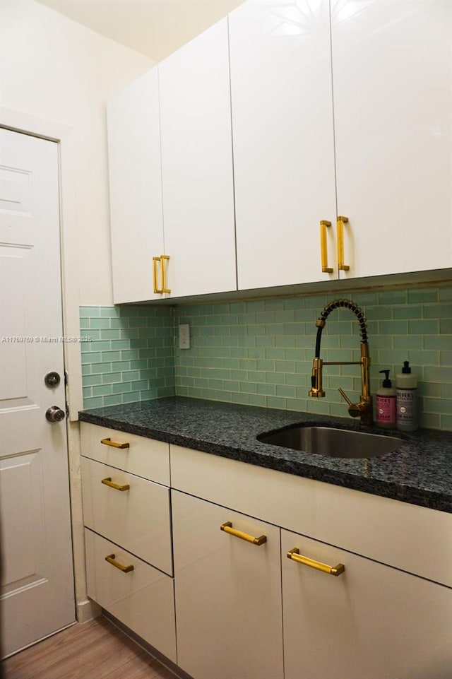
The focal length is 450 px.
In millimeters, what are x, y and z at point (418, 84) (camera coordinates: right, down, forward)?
(478, -633, 1122)

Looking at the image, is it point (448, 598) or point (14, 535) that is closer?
point (448, 598)

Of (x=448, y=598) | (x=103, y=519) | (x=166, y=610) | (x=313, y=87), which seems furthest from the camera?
(x=103, y=519)

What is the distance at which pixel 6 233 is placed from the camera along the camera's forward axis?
1.84m

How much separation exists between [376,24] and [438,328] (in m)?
0.89

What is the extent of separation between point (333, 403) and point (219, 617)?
0.84m

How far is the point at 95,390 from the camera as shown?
212 centimetres

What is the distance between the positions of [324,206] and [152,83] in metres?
1.05

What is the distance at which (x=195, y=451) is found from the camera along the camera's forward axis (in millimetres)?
1476

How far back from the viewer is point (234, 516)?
4.48 ft

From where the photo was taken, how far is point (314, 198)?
53.5 inches

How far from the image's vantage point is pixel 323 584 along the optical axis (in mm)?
1134

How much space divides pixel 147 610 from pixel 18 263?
4.82 ft

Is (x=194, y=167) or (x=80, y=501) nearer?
(x=194, y=167)

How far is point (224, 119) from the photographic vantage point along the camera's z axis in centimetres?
162

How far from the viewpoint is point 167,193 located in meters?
1.85

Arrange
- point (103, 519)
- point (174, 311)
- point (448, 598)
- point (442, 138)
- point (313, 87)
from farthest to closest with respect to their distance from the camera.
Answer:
point (174, 311)
point (103, 519)
point (313, 87)
point (442, 138)
point (448, 598)

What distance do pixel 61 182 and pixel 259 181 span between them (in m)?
0.98

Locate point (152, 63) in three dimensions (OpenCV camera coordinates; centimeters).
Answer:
(-38, -143, 234)

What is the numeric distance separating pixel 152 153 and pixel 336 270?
1037 millimetres

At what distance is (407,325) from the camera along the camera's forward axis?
1545 millimetres

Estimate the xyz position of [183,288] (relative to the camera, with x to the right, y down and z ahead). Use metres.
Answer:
(-0.17, -0.20, 1.82)

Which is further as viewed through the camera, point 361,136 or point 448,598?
point 361,136
